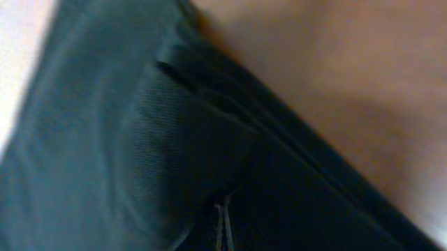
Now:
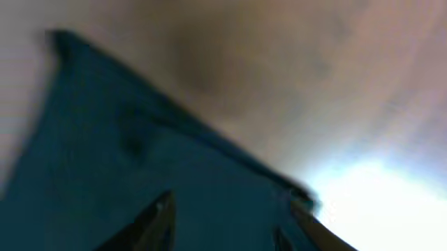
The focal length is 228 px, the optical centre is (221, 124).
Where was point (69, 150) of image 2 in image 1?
[120, 144]
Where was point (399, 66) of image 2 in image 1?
out of view
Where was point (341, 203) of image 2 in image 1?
out of view
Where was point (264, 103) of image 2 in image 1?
out of view
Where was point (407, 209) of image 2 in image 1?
out of view
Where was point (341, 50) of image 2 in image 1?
out of view
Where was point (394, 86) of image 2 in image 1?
out of view
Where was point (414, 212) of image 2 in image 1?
out of view
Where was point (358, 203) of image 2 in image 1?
out of view
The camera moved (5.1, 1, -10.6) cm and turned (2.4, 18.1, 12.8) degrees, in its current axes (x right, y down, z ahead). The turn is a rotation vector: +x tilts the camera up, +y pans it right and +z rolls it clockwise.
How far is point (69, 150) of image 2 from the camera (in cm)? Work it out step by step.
Same point in image 1: (120, 144)
Lens distortion: small
With the camera's turn undone = (120, 144) rotated by (-2.4, -18.1, -12.8) degrees = (26, 196)
Disparity in y = 196 - 150 = 46 px
Pixels from centre = 196 - 124 = 72 px
Depth = (focal length * move down - pixels from centre * move ahead) / disparity = (228 * 1 - 72 * (-10.6)) / 46 = (228 - (-763.2)) / 46 = 991.2 / 46 = 21.5 cm
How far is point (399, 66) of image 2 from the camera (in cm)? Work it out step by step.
Same point in image 1: out of view, so can't triangulate
Depth ≈ 15.3 cm
